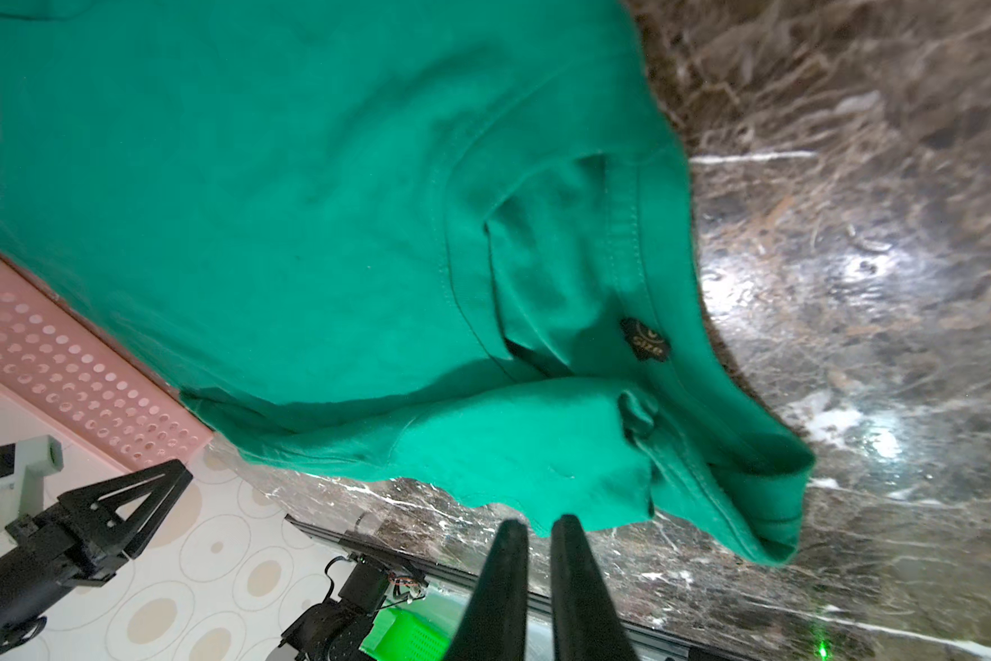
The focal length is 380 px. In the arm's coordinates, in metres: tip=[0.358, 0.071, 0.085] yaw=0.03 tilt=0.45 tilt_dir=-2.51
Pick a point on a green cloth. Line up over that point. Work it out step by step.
Green cloth: at (354, 195)
Going straight down, the gripper lands at: (608, 348)
Gap right in the picture ≈ -0.106 m
Gap up in the picture ≈ 0.037 m
Picture right, in the arm's axes = (cos(yaw), sin(yaw)) = (cos(0.03), sin(0.03)) = (1.000, 0.030)
Picture up, in the arm's axes = (-sin(yaw), cos(yaw)) = (-0.030, 1.000)
Move = gap right × picture right + gap up × picture up = -0.106 × (1.000, 0.030) + 0.037 × (-0.030, 1.000) = (-0.107, 0.034) m
Goal = tip + move = (0.358, 0.071) + (-0.107, 0.034) = (0.251, 0.105) m
Distance to move = √((-0.107)² + 0.034²) = 0.112 m
Already lined up (within 0.02 m)? 0.112 ≥ 0.02, so no
